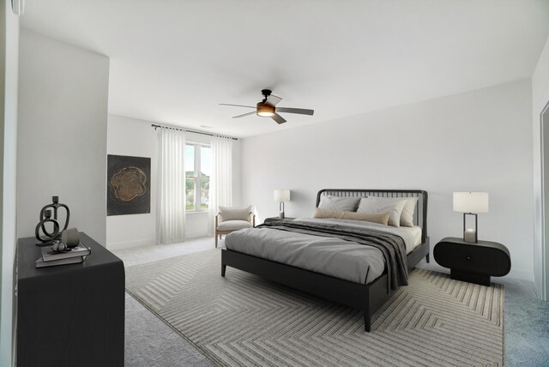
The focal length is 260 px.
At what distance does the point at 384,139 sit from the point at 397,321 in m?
3.16

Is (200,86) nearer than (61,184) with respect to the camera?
No

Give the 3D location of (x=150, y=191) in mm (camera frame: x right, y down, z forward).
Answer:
(-2653, 174, 5594)

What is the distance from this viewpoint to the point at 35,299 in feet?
4.06

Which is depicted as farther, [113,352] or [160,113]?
[160,113]

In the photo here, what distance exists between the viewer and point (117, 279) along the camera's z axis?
4.82ft

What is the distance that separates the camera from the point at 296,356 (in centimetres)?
196

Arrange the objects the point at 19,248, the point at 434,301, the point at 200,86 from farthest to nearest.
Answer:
1. the point at 200,86
2. the point at 434,301
3. the point at 19,248

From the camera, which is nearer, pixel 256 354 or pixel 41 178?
pixel 256 354

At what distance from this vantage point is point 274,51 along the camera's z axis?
2.68 m

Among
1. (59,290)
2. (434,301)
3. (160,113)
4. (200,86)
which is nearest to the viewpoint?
(59,290)

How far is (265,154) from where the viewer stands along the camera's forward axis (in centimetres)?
670

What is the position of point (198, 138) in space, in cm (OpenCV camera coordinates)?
(-186, -111, 642)

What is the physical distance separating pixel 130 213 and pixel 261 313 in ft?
12.9

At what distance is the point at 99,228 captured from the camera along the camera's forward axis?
105 inches

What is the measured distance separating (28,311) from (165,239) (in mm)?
4621

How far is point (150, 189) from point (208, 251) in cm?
192

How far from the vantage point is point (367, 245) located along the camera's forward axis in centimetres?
273

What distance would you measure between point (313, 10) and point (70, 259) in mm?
2366

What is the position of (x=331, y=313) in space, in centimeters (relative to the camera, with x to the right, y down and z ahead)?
(57, 129, 260)

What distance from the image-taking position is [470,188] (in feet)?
12.5

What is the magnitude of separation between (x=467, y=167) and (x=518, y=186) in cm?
61

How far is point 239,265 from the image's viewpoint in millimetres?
3373
